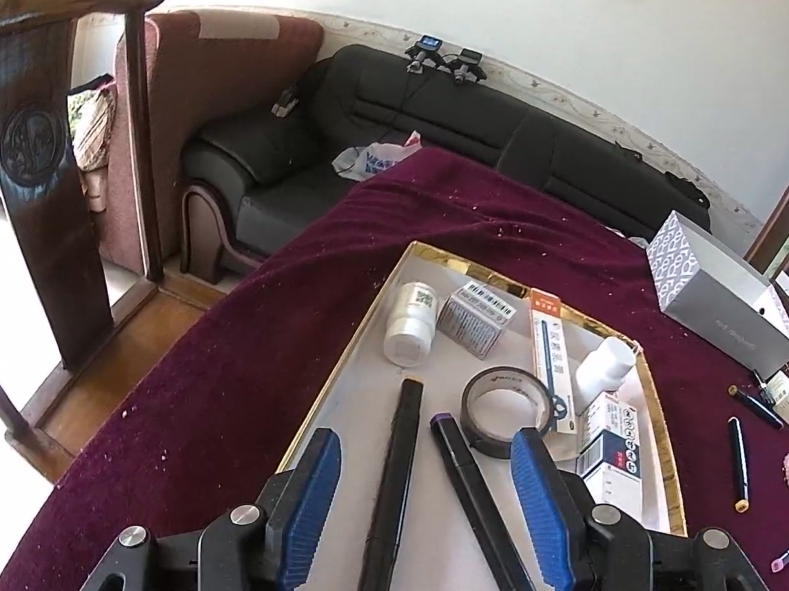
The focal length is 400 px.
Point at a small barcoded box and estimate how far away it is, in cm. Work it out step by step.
Pixel: (479, 315)
Edge pixels: (448, 298), (500, 336)
Apparent size = √((500 − 448)² + (336 − 298)²) = 64 px
Physical size ≈ 4.5 cm
Depth = focal length × physical size / apparent size = 400 × 4.5 / 64 = 28.1 cm
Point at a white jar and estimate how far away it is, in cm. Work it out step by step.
Pixel: (411, 325)
Edge pixels: (386, 319), (436, 329)
Apparent size = √((436 − 386)² + (329 − 319)²) = 51 px
Physical size ≈ 3.3 cm
Depth = focal length × physical size / apparent size = 400 × 3.3 / 51 = 25.9 cm
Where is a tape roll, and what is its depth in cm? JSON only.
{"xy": [502, 412], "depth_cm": 25.2}
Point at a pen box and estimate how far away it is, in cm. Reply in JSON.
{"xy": [553, 367], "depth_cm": 27.6}
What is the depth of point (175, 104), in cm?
83.0
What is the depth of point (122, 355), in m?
0.464
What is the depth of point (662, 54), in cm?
111.8
